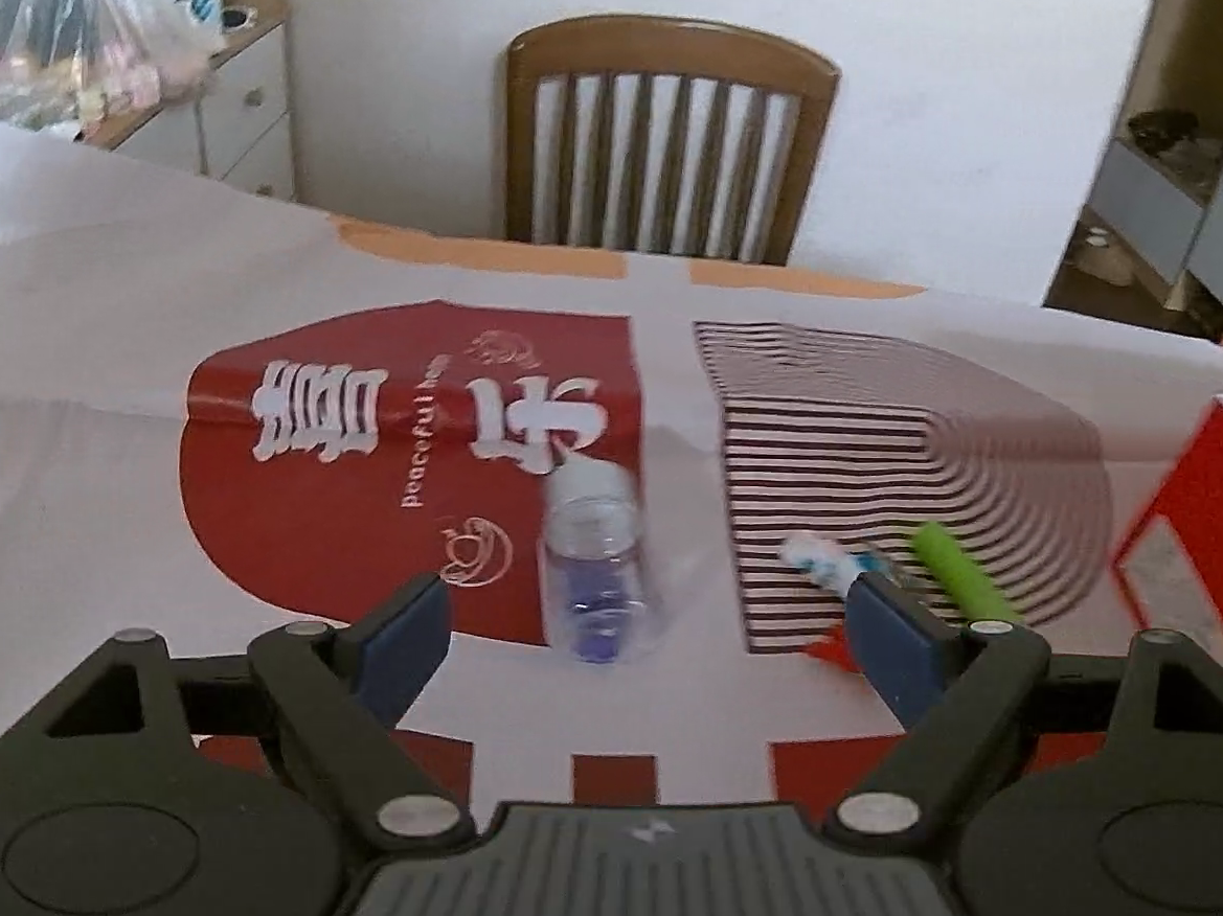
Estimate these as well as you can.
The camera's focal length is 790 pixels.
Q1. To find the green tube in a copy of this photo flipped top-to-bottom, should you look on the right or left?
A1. right

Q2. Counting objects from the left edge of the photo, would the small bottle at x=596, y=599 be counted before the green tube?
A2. yes

